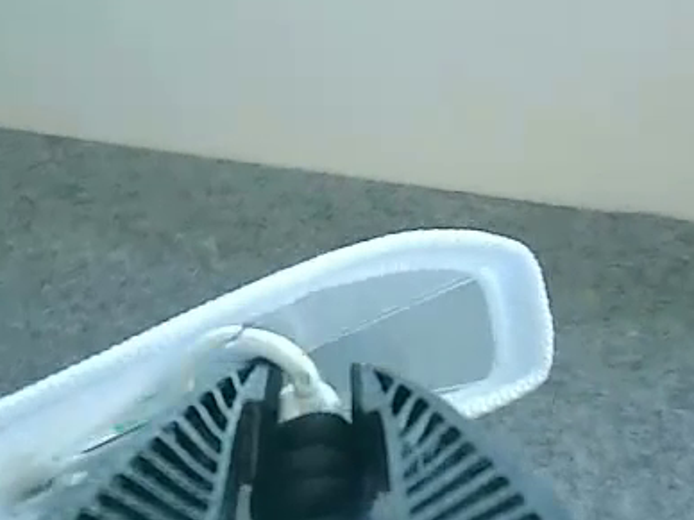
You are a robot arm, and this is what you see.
Camera distance of pixel (236,45)? No need to be exact.
Roughly 47 cm

Please verify whether the lens is less than 30 cm from pixel (108,183). True or false?
False

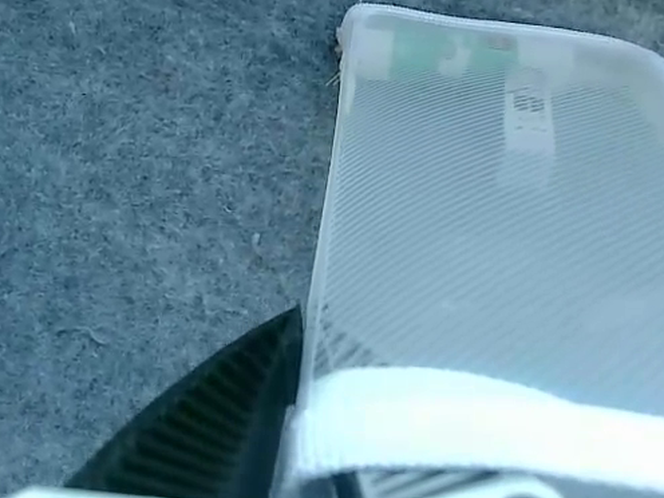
Camera distance of pixel (612,249)? No need to be exact.
Roughly 24 cm

Please verify whether the lens is less than 40 cm from pixel (121,105). True or false?
True

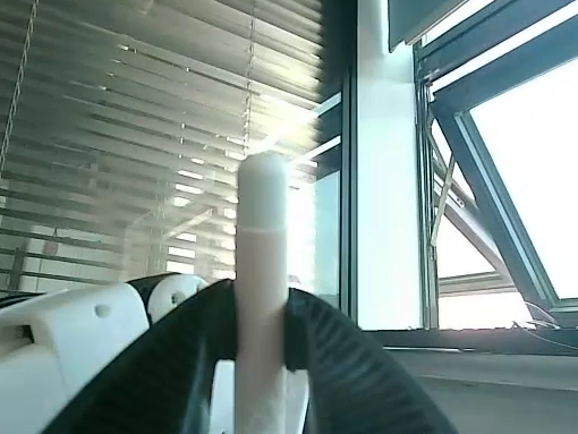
Camera distance of pixel (249,286)? No need to be exact.
Roughly 12 cm

Please verify whether the lens is less than 26 cm from pixel (245,349). True or false?
True

